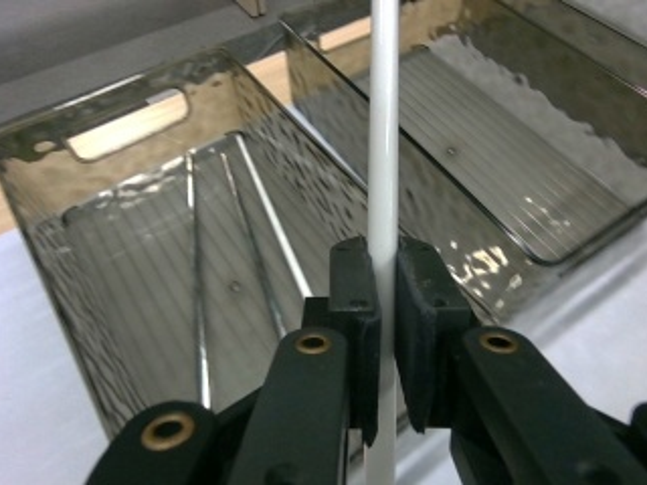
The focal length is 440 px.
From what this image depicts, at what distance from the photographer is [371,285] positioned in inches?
3.34

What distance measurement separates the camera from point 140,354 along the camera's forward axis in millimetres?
260

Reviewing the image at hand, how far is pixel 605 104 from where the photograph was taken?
28.9cm

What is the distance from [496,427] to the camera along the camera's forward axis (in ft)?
0.18

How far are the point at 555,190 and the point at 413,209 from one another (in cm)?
12.1

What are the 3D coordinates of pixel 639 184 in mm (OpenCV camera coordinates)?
(219, -40, 292)

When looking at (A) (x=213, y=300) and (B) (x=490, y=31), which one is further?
(B) (x=490, y=31)

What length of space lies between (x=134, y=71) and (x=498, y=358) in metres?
1.73

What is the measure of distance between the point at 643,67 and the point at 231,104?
0.30 m

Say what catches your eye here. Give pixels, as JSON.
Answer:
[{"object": "white stick", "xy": [381, 122]}]

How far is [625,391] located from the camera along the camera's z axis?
0.24 meters

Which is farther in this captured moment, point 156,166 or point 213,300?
point 156,166

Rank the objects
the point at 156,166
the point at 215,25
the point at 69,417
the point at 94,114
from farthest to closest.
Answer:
the point at 215,25 → the point at 156,166 → the point at 94,114 → the point at 69,417

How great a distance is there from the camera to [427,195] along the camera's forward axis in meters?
0.26

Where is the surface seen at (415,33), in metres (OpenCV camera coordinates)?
(0.087, -0.197, 0.409)

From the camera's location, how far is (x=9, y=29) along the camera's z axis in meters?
1.71

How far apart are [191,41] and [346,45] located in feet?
4.83

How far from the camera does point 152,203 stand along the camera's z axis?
1.062 feet
